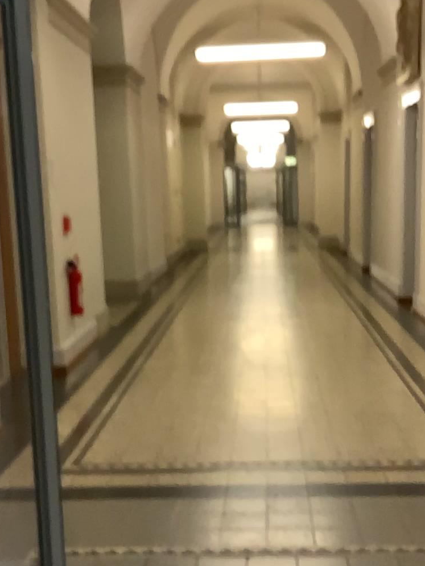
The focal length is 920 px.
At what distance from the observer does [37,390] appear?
9.86 ft

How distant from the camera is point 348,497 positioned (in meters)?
4.33

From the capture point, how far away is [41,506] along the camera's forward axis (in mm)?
3028

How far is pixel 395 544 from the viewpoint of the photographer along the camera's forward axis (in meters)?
3.75

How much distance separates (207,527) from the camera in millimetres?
4023
